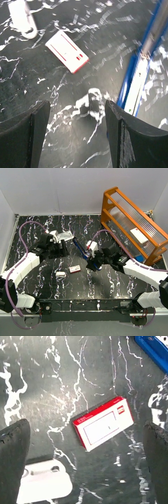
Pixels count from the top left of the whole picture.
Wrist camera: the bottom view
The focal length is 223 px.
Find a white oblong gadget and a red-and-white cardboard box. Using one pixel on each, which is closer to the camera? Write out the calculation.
White oblong gadget: pixel (42, 479), depth ~ 23.2 cm
Red-and-white cardboard box: pixel (102, 423), depth ~ 26.4 cm
Compare the depths: 23.2 < 26.4
Answer: white oblong gadget
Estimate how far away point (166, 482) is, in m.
0.102
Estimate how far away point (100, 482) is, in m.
0.302
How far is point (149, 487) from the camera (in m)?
0.345
